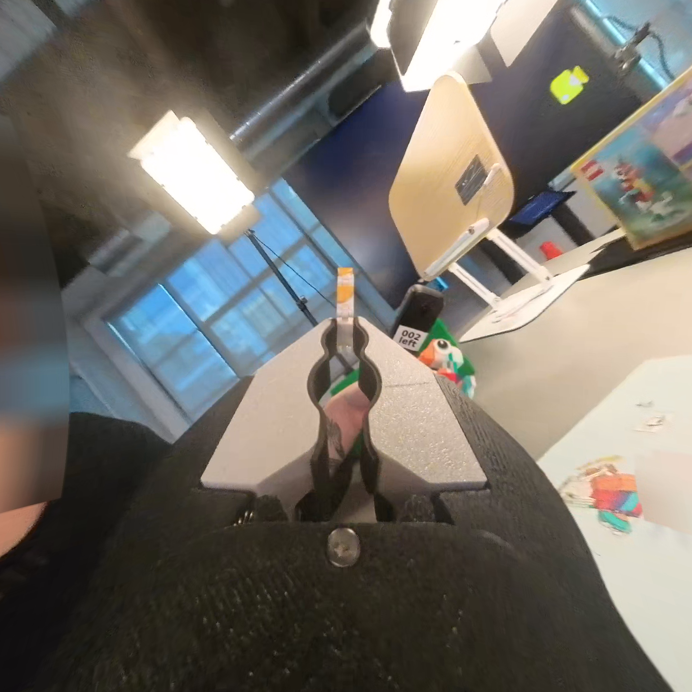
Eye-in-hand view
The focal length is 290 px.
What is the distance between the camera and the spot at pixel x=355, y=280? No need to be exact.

approx. 307 cm

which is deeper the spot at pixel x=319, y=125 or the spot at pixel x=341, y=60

the spot at pixel x=319, y=125

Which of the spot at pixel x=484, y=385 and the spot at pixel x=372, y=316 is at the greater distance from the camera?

the spot at pixel x=372, y=316

